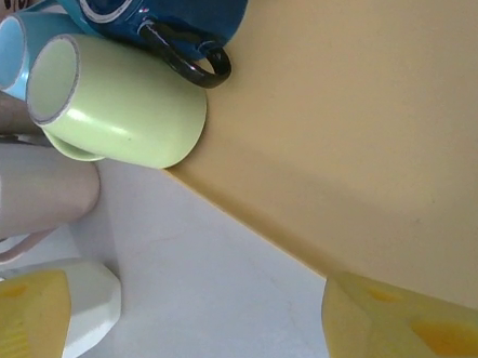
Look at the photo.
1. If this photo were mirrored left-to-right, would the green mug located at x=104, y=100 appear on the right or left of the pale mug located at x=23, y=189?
left
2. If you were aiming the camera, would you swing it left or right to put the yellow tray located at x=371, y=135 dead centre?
right
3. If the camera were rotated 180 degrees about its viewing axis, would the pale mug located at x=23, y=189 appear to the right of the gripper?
yes
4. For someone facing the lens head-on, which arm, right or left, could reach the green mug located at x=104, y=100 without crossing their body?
right
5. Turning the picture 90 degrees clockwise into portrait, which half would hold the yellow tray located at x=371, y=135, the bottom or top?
bottom
